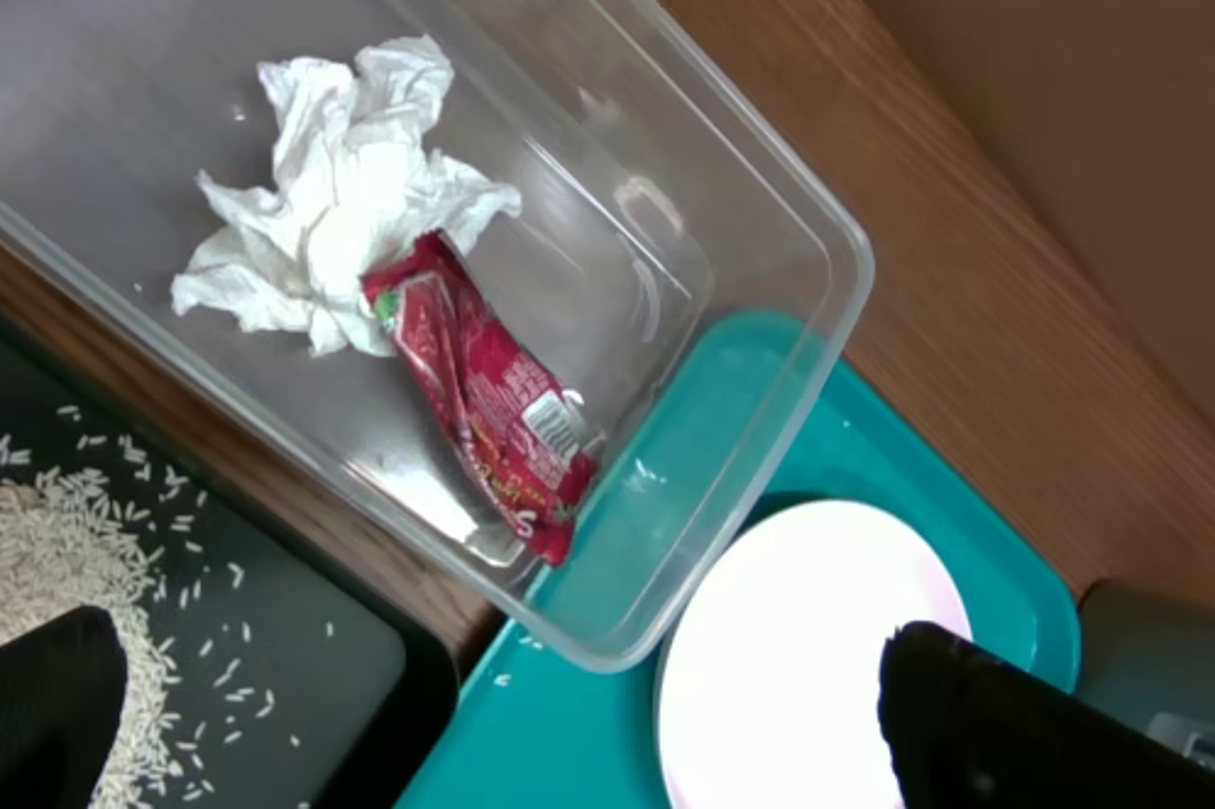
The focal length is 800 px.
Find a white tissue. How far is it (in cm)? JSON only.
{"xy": [365, 194], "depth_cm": 27.5}
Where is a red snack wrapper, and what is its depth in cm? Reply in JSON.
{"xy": [495, 394], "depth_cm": 31.2}
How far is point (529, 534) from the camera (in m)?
0.310
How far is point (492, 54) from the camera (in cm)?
34.5
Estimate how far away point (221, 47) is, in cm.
31.2
